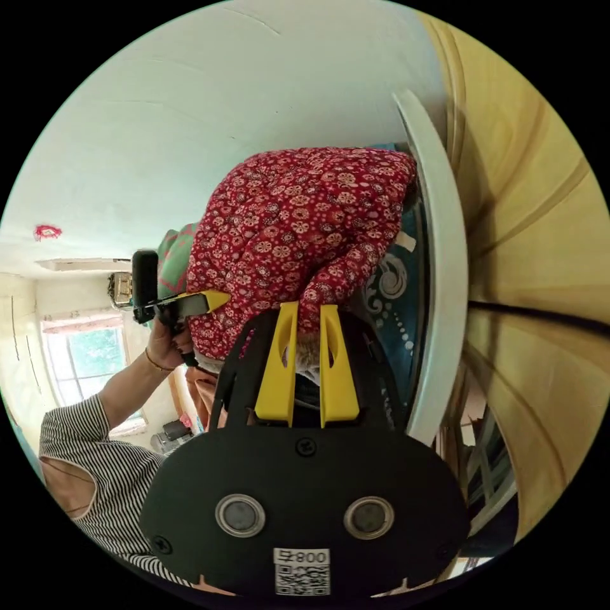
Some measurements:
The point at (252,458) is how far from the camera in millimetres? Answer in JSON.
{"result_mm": 40}

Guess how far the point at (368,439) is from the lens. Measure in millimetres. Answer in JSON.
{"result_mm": 45}

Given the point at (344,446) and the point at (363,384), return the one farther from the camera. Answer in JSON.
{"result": "point at (363,384)"}

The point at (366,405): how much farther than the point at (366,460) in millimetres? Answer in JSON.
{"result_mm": 21}

